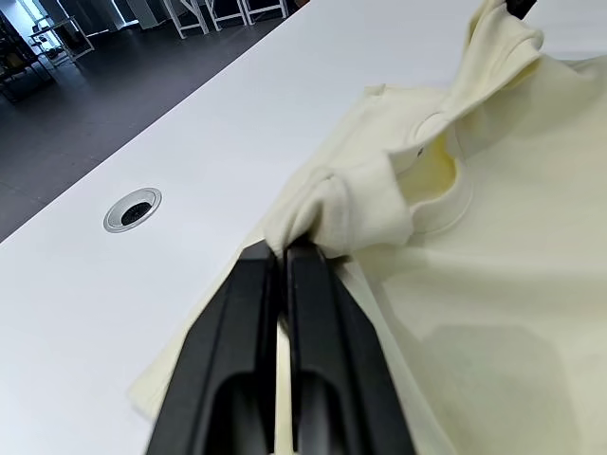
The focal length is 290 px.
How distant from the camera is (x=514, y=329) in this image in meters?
0.129

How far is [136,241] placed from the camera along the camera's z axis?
280mm

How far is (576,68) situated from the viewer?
0.226 m

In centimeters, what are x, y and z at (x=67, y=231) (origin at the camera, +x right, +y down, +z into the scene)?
(-26.5, -1.0, 32.4)

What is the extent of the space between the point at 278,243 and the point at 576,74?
265 millimetres

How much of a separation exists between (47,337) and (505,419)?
300 millimetres

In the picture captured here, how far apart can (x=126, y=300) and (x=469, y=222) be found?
0.251 meters

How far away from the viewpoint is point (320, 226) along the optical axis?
87 mm

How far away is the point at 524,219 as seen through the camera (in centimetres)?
16.3

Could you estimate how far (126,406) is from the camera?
16.7cm

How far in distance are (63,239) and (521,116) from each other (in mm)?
444

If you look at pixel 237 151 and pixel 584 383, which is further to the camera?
pixel 237 151

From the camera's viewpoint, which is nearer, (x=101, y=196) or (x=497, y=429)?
(x=497, y=429)

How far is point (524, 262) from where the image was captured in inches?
5.69

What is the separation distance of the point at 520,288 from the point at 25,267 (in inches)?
16.90

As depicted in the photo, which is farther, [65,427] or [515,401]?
[65,427]

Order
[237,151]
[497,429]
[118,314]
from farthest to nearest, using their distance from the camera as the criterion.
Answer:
[237,151] > [118,314] > [497,429]

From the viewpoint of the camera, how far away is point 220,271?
0.727 ft

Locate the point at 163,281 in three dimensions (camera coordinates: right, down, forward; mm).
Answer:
(-112, 33, 231)

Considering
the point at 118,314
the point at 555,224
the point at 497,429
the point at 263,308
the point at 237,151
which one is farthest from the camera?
the point at 237,151

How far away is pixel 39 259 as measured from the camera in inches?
12.00

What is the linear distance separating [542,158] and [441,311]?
0.433 feet

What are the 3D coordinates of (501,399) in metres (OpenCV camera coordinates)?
(0.080, 0.064, 0.115)
